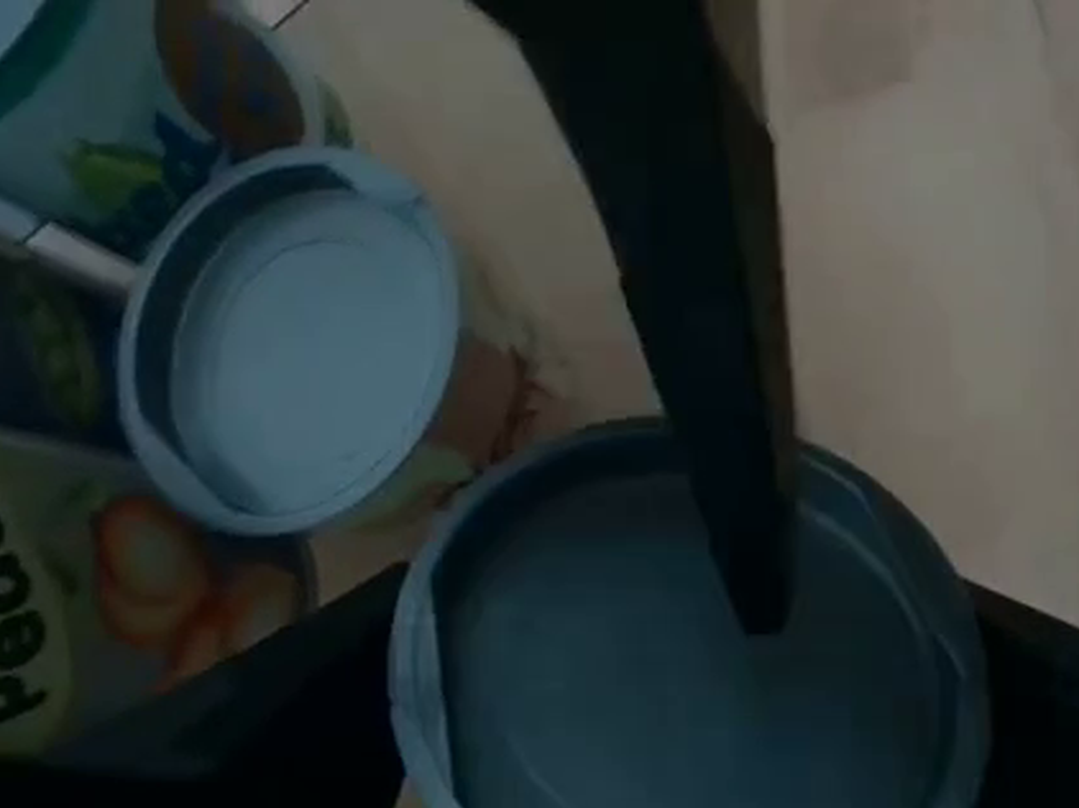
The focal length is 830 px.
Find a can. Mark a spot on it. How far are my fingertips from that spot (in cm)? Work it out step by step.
Where the fingertips would meet: pixel (688, 612), depth: about 11.0 cm
Can: pixel (676, 768), depth: about 8.9 cm
Ahead = object depth - fingertip depth = 8.9 - 11.0 = -2.1 cm
Right of the fingertips: about -0.3 cm
Down from the fingertips: about 1.3 cm
Straight-line distance = sqrt(ahead^2 + right^2 + down^2) = sqrt((-2.1)^2 + (-0.3)^2 + 1.3^2) = 2.5 cm
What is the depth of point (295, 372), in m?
0.139
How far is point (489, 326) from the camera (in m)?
0.150
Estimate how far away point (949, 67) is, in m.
0.322
